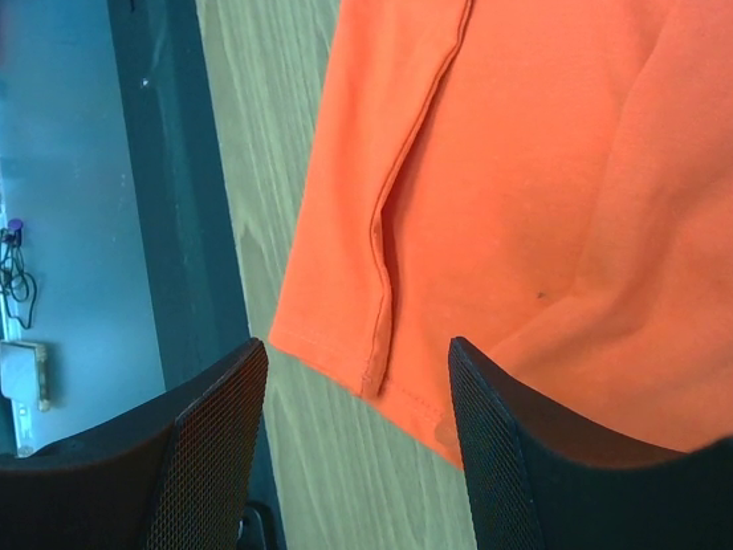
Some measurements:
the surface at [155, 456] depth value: 7.6 centimeters
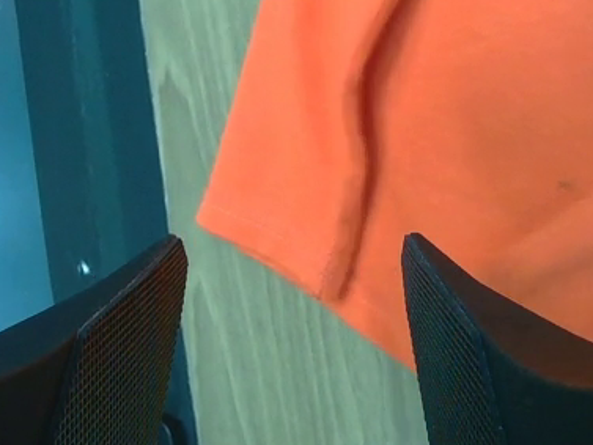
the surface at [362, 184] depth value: 23.9 centimeters
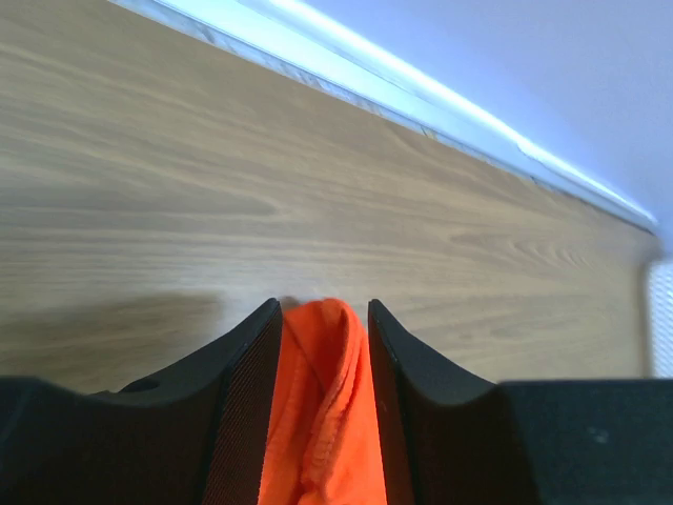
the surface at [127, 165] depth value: 15.8 centimeters
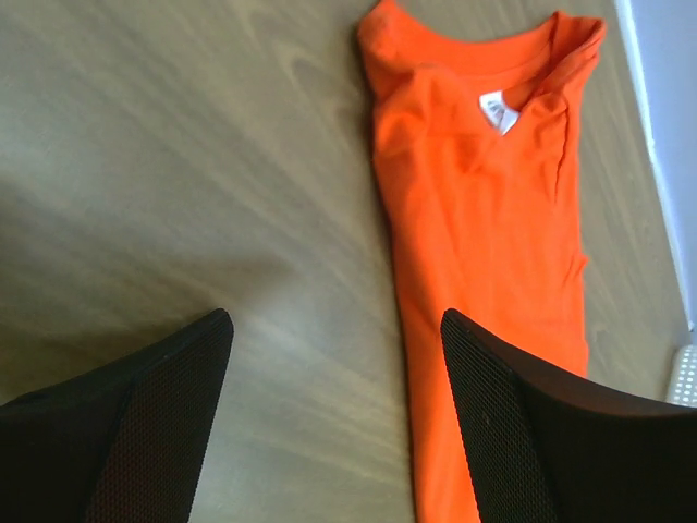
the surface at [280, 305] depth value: 16.6 centimeters
